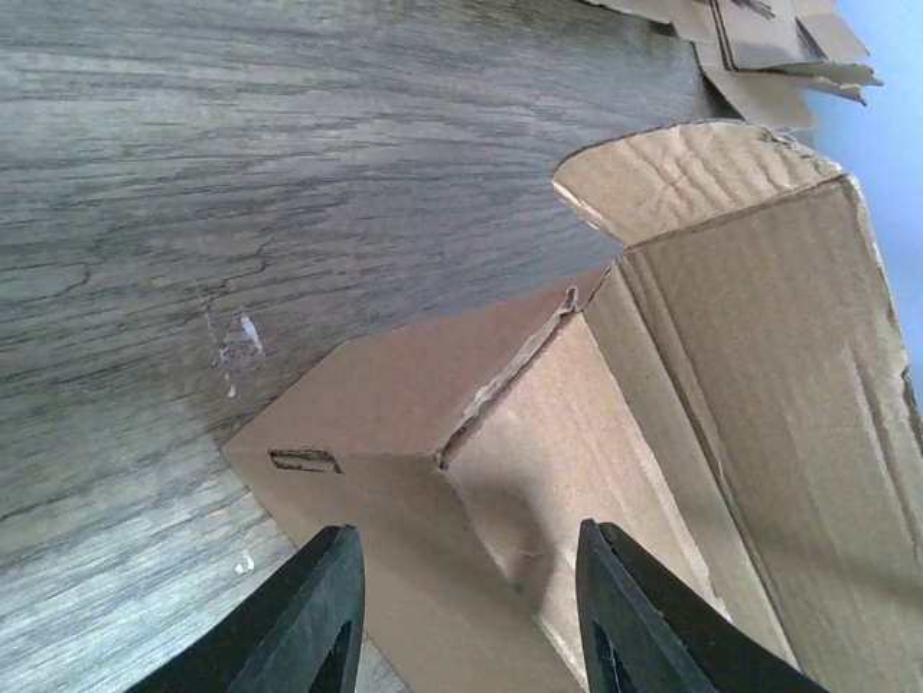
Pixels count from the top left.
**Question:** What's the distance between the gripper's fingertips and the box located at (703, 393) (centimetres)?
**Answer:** 8.1 cm

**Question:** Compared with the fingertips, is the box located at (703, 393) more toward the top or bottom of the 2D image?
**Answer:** top

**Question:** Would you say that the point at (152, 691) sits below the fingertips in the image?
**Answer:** yes

